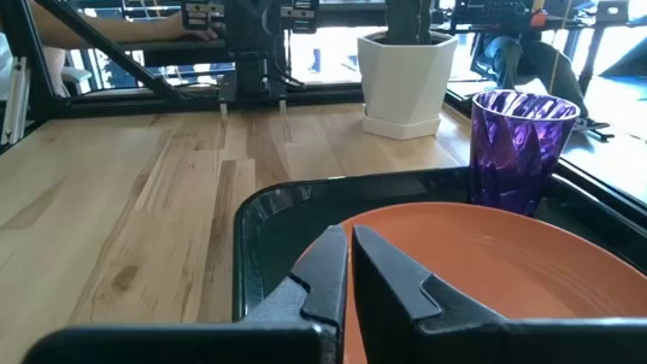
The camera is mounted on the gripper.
Say the depth of pixel (613, 57). Tell me briefly.
From the viewpoint of this photo, pixel (613, 57) is 3.693 metres away.
Depth reading at pixel (15, 229)? Tell me briefly.
In camera coordinates, pixel (15, 229) has a depth of 0.388 metres.
Give me the range from the camera to pixel (28, 13). Tell me briefly.
The distance from the camera to pixel (28, 13) is 0.603 metres.
Is it pixel (606, 254) or pixel (518, 160) that's closer to the camera? Tell me briefly.
Between pixel (606, 254) and pixel (518, 160), the one that comes first in depth is pixel (606, 254).
What distance is there between pixel (92, 39) and pixel (606, 254)? Tell me briefly.
Pixel (92, 39) and pixel (606, 254) sit about 0.761 metres from each other.
